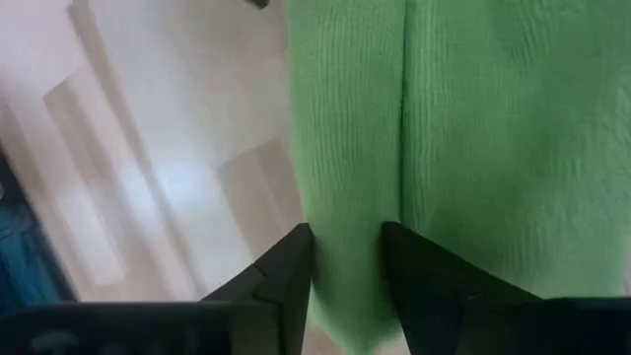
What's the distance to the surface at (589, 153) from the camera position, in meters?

0.088 m.

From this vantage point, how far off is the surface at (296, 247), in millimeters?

84 mm.

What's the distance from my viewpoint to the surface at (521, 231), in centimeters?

9.7 cm.

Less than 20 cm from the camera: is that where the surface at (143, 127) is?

Yes.

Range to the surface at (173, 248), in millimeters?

167 mm.

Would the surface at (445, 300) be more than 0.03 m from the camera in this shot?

Yes.

